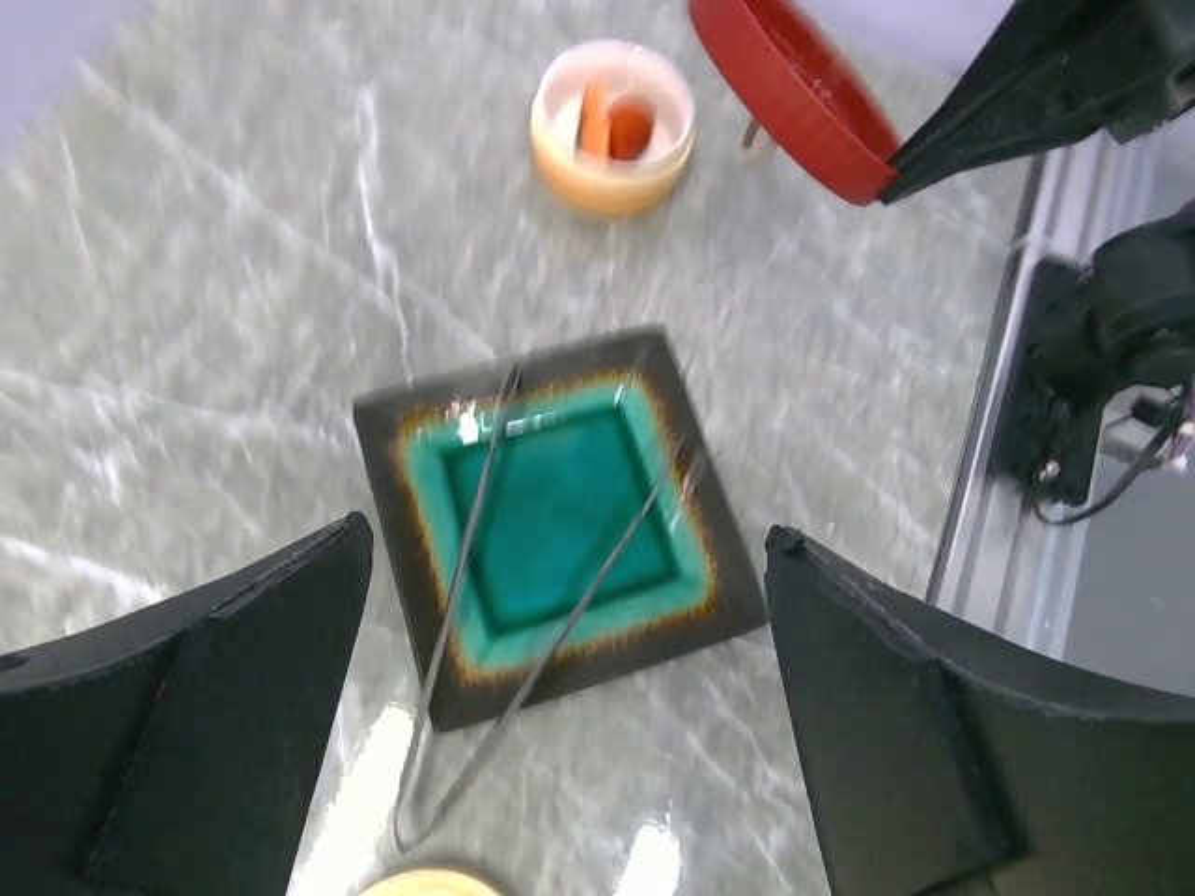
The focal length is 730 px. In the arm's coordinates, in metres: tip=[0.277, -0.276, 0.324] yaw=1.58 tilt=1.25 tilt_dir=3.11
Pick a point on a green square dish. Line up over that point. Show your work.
Green square dish: pixel (561, 514)
Going straight down, the gripper lands at: (536, 663)
Gap right in the picture ≈ 0.012 m
Gap up in the picture ≈ 0.091 m
Picture right, in the arm's axes = (cos(yaw), sin(yaw)) = (cos(1.58), sin(1.58)) = (-0.009, 1.000)
Picture up, in the arm's axes = (-sin(yaw), cos(yaw)) = (-1.000, -0.009)
Move = gap right × picture right + gap up × picture up = 0.012 × (-0.009, 1.000) + 0.091 × (-1.000, -0.009) = (-0.091, 0.011) m
Goal = tip + move = (0.277, -0.276) + (-0.091, 0.011) = (0.186, -0.265) m
Distance to move = √((-0.091)² + 0.011²) = 0.092 m
Lined up already (within 0.02 m)? 0.092 ≥ 0.02, so no
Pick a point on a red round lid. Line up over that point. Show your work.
Red round lid: pixel (785, 94)
Going straight down, the gripper lands at: (536, 663)
Gap right in the picture ≈ 0.073 m
Gap up in the picture ≈ 0.167 m
Picture right, in the arm's axes = (cos(yaw), sin(yaw)) = (cos(1.58), sin(1.58)) = (-0.009, 1.000)
Picture up, in the arm's axes = (-sin(yaw), cos(yaw)) = (-1.000, -0.009)
Move = gap right × picture right + gap up × picture up = 0.073 × (-0.009, 1.000) + 0.167 × (-1.000, -0.009) = (-0.168, 0.071) m
Goal = tip + move = (0.277, -0.276) + (-0.168, 0.071) = (0.109, -0.205) m
Distance to move = √((-0.168)² + 0.071²) = 0.182 m
Lined up already (within 0.02 m)? 0.182 ≥ 0.02, so no
